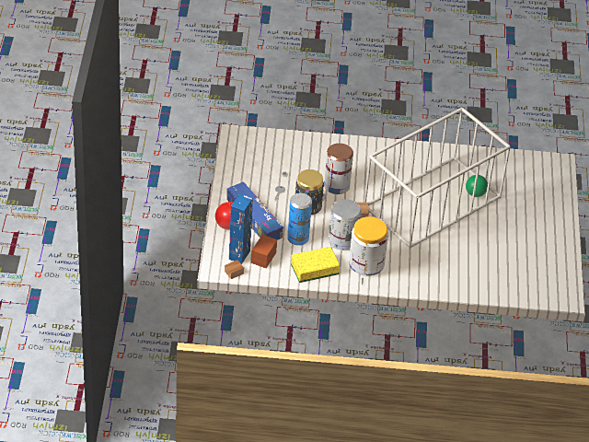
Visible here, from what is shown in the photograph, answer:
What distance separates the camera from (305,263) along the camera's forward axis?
14.256 feet

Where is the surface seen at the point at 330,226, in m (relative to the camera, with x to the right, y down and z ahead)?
(0.088, 0.014, 4.399)

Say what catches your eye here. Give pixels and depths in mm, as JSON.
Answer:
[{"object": "box", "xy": [240, 227], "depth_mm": 4296}]

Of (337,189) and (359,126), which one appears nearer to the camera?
(337,189)

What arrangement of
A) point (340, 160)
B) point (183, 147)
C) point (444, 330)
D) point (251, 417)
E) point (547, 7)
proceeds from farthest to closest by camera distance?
point (547, 7), point (183, 147), point (444, 330), point (340, 160), point (251, 417)

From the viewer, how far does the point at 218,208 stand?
4.433 metres

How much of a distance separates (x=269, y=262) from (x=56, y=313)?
3.254 feet

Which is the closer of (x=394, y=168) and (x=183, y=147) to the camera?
(x=394, y=168)

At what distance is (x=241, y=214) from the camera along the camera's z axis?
4.263 m

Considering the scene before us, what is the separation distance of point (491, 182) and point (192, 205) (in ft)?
3.856

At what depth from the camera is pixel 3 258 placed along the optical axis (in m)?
5.286

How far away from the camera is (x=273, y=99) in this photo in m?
5.842

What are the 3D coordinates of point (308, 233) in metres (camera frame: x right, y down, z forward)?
(0.035, 0.030, 4.422)

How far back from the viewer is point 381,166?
4.391 m

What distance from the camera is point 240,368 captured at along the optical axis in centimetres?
400.4

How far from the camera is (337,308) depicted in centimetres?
521.6

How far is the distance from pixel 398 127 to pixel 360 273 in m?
1.484

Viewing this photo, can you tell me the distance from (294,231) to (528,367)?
3.388 feet
